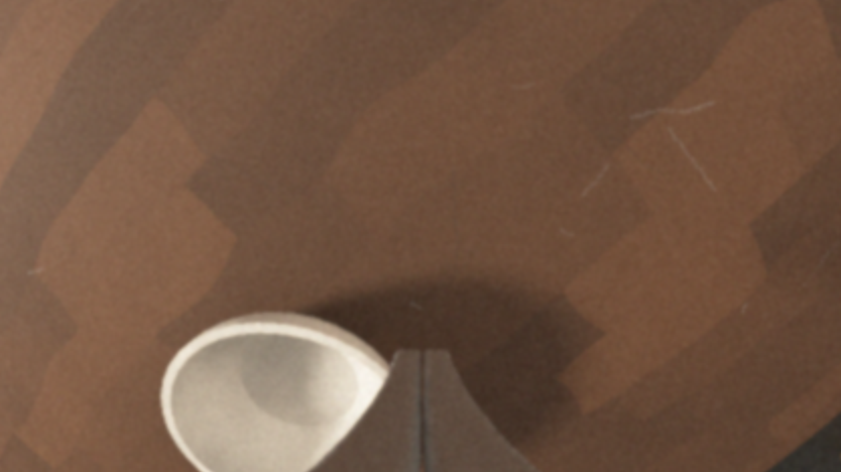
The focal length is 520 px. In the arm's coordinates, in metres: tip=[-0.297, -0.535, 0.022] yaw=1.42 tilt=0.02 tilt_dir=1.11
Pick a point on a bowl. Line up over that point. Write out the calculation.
Bowl: at (267, 398)
Going straight down, the gripper lands at: (417, 250)
Error right in the picture ~ -0.057 m
Error up in the picture ~ -0.058 m
Picture right, in the arm's axes = (cos(yaw), sin(yaw)) = (cos(1.42), sin(1.42)) = (0.150, 0.989)
Picture up, in the arm's axes = (-sin(yaw), cos(yaw)) = (-0.989, 0.150)
Move = error right * picture right + error up * picture up = -0.057 * (0.150, 0.989) + (-0.058) * (-0.989, 0.150) = (0.049, -0.065) m
Goal = tip + move = (-0.297, -0.535) + (0.049, -0.065) = (-0.248, -0.600) m
Length of the move = sqrt(0.049**2 + (-0.065)**2) = 0.081 m
Lined up already (within 0.02 m)? 0.081 >= 0.02, so no
